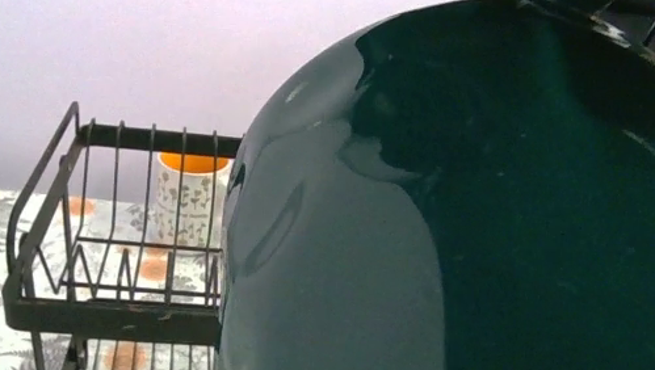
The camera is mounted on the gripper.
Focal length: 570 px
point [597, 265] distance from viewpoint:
66mm
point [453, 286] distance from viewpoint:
65mm
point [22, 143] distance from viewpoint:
770mm
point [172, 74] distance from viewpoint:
762mm
